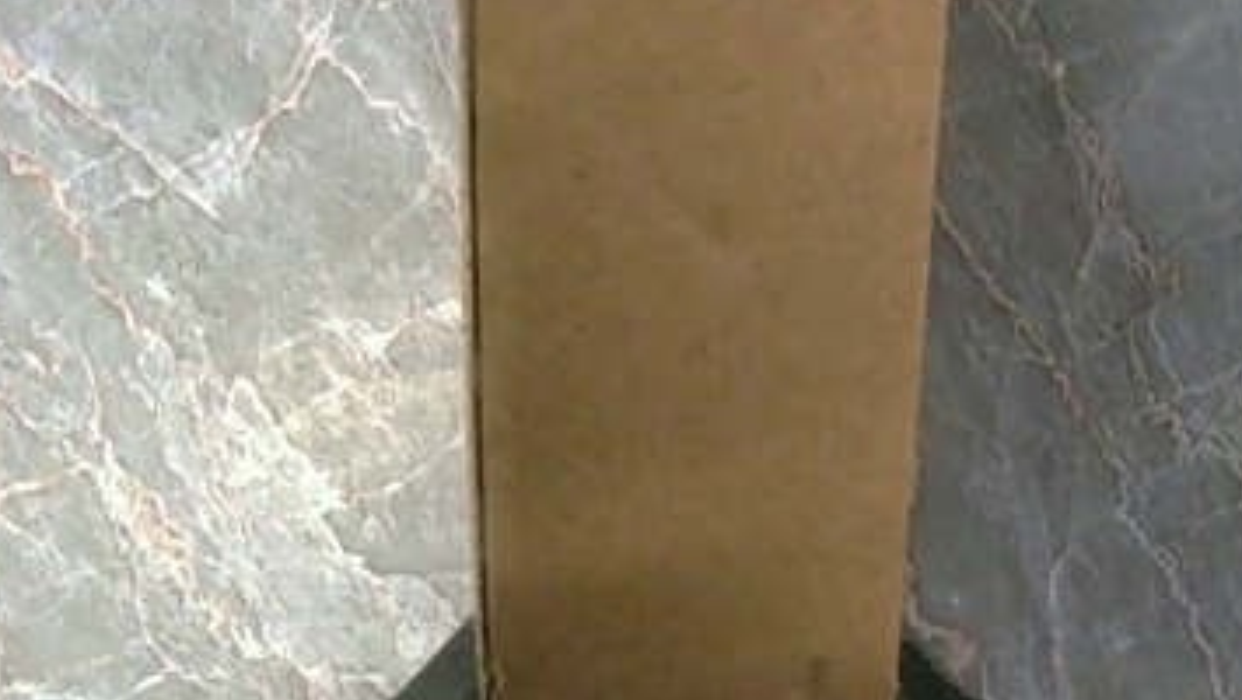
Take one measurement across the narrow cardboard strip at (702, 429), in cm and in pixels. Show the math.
Real size ≈ 2.4 cm
Edge pixels: (478, 437), (912, 423)
Apparent size = √((912 - 478)² + (437 - 423)²) = 434 px
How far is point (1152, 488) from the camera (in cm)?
17.2
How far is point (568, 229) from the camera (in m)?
0.077
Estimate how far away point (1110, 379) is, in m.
0.169
